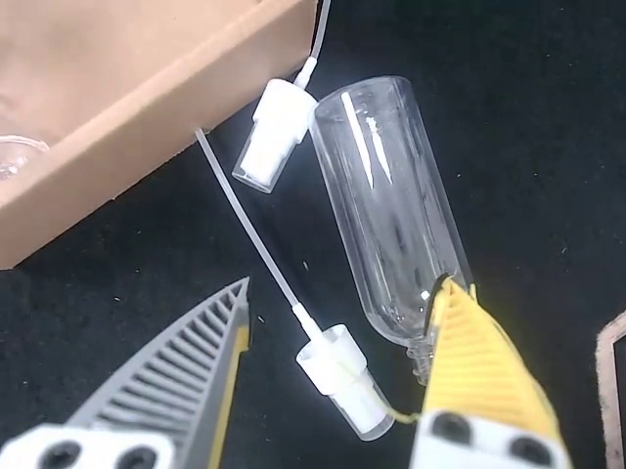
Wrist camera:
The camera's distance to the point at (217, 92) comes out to 17.3 centimetres.
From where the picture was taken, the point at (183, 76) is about 15.0 centimetres away.
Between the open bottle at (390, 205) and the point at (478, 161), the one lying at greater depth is the point at (478, 161).
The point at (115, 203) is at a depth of 20.0 centimetres.
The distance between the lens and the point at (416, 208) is 16.1 centimetres.
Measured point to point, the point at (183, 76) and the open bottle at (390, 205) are 8.5 centimetres apart.
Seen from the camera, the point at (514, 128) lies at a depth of 20.7 centimetres.
